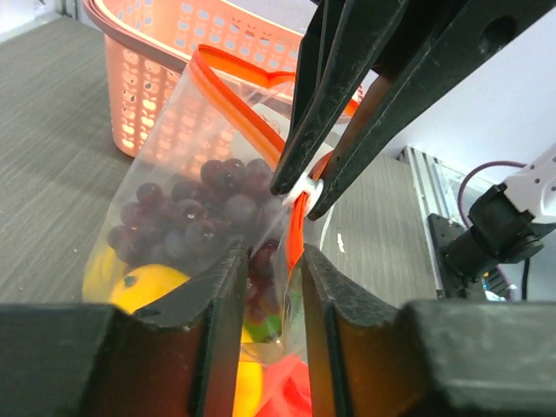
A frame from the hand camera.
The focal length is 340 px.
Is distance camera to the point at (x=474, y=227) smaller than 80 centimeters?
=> yes
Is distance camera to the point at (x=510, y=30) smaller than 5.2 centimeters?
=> no
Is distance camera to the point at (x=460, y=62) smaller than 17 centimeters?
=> yes
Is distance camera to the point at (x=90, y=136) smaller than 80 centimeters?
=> yes
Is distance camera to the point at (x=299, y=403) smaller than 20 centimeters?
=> no
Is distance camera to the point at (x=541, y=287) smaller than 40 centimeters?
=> no
